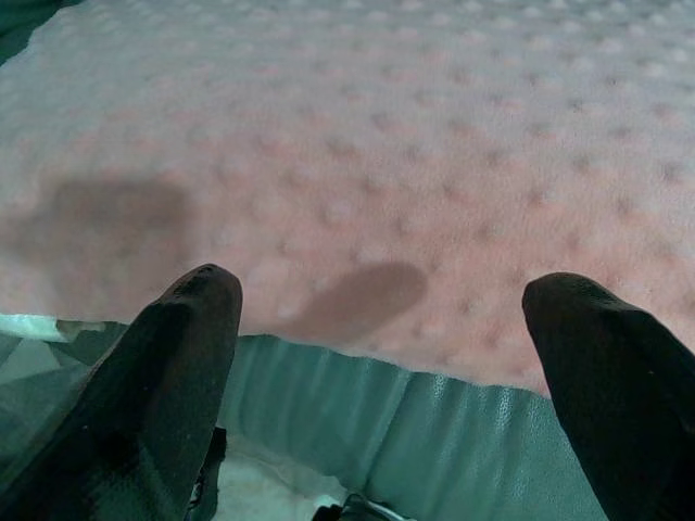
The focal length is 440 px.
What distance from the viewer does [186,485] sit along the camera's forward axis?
0.072 metres

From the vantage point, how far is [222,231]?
0.525ft

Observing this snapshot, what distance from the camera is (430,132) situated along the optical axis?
155 mm

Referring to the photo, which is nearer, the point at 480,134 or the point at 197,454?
the point at 197,454

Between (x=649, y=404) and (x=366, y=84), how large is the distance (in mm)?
140

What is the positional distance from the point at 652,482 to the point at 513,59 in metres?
0.152

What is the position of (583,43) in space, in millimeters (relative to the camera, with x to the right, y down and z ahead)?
(92, -83, 172)

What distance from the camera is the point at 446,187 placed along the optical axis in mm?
147

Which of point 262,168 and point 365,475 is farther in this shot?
point 365,475

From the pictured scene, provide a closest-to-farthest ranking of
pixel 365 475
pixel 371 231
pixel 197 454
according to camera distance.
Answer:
1. pixel 197 454
2. pixel 371 231
3. pixel 365 475

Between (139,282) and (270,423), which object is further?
(270,423)

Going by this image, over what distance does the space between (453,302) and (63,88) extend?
0.639ft

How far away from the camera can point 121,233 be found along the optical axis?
0.170 m

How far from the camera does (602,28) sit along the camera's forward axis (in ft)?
0.585

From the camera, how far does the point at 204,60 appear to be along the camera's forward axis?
0.612 feet

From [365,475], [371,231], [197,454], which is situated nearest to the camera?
[197,454]

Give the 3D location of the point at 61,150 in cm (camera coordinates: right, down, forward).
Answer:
(-11.9, -4.4, 18.3)

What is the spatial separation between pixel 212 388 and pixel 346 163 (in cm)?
9.6

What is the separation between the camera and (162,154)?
0.172m

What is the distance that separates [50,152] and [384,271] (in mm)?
149

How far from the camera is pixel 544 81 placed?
0.162m

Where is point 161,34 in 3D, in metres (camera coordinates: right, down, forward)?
(-0.085, -0.101, 0.200)

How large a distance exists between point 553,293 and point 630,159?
8.1 centimetres
